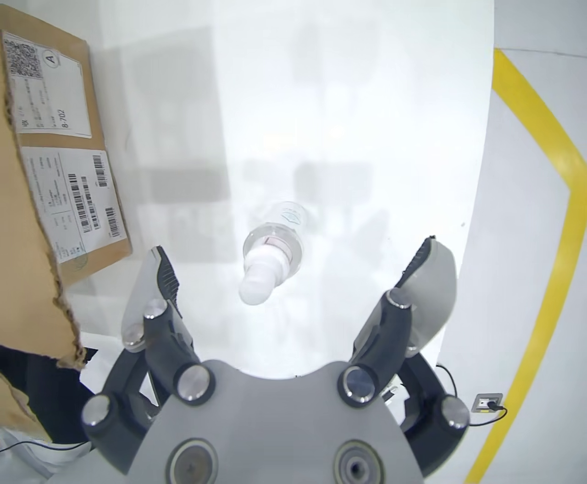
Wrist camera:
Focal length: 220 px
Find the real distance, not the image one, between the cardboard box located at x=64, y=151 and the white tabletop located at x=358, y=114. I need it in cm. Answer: 26.8 centimeters
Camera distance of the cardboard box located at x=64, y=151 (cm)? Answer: 18.7 centimeters, roughly.
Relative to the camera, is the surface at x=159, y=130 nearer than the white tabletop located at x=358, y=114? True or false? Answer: false
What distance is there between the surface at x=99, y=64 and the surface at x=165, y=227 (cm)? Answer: My estimate is 18.1 centimeters.
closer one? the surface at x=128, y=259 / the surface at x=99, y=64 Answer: The surface at x=99, y=64 is closer.
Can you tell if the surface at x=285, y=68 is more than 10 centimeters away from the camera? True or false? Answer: true
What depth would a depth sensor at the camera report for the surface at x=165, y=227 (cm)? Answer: The surface at x=165, y=227 sits about 25.1 centimeters away.
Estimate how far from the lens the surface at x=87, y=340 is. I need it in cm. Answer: About 33.1 centimeters.
